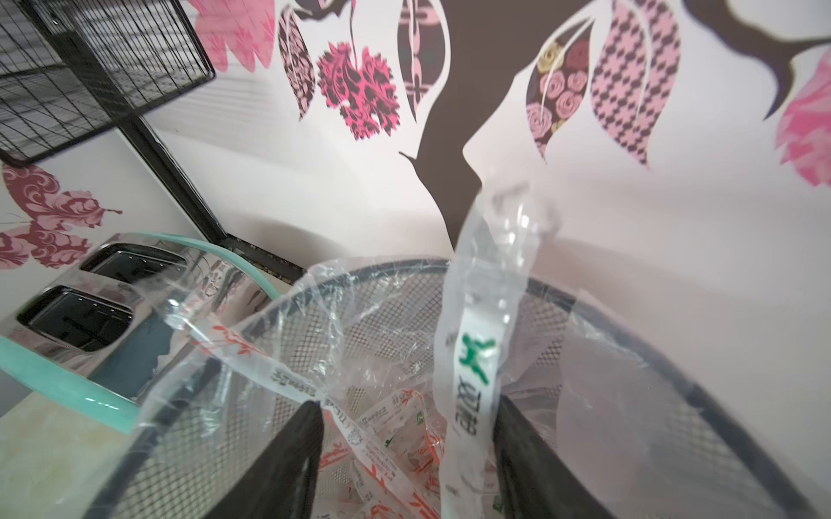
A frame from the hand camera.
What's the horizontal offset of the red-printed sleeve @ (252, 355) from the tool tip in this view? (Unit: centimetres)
Should be 7.1 cm left.

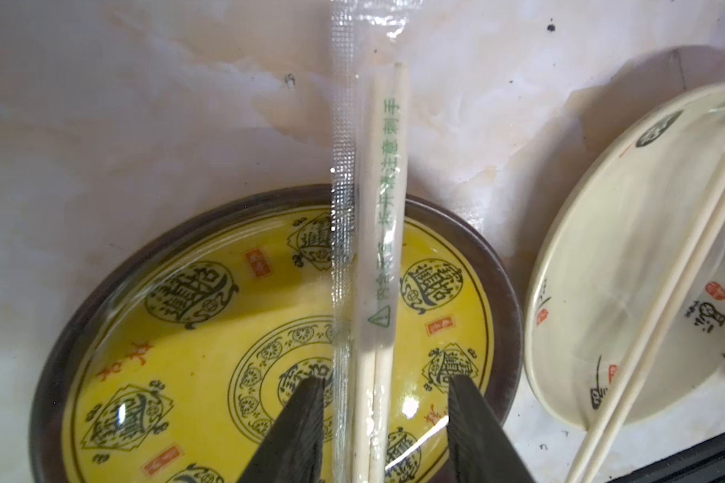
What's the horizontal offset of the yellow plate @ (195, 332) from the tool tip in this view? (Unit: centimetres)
Should be 5.6 cm left.

